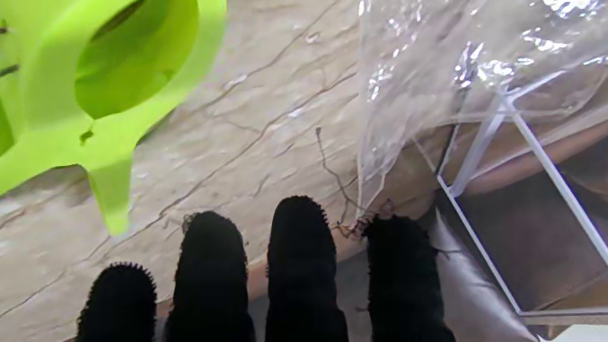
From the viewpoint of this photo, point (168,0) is 134 mm away.
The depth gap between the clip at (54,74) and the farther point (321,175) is 265 mm.
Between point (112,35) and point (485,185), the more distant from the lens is point (485,185).
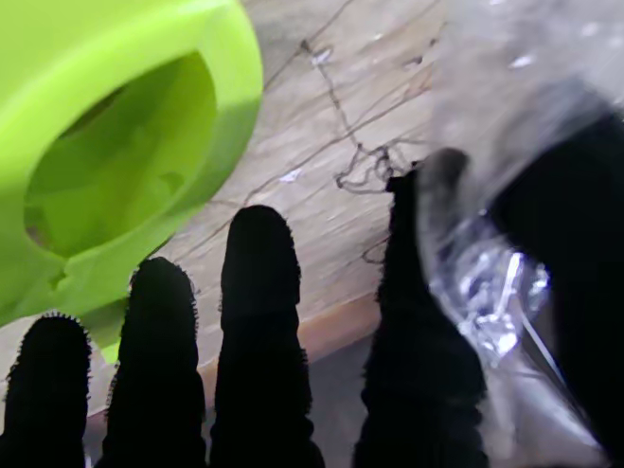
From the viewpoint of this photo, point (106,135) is 103 mm away.
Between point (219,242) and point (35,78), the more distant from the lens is point (219,242).
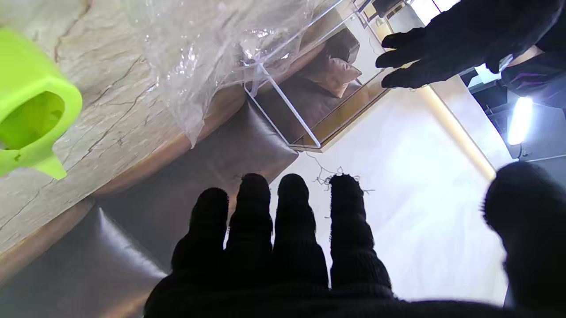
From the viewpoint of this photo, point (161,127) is 400 mm away.
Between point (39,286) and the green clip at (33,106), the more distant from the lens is point (39,286).
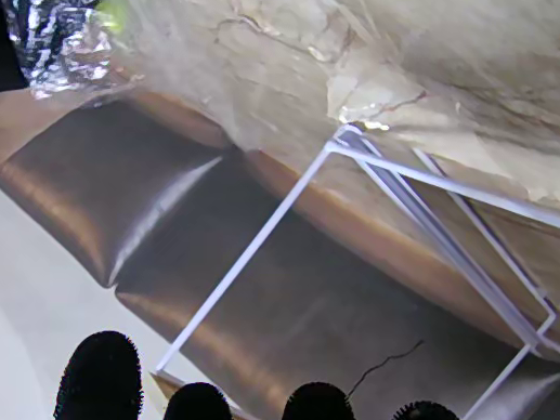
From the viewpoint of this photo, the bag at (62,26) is 309 mm away.
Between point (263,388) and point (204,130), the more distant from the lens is point (204,130).
